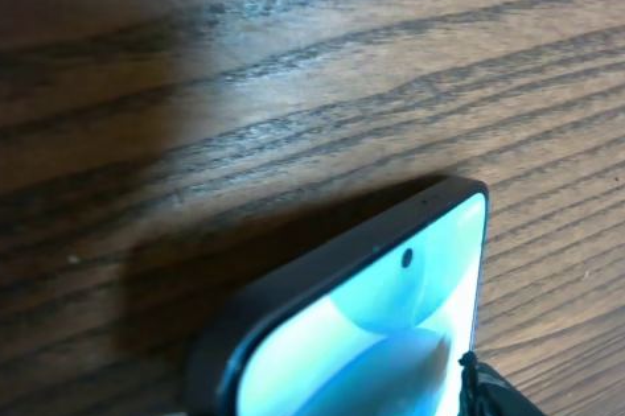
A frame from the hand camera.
How far is it from the fingertips to the phone at (324, 370) (inches)?
=> 1.3 inches.
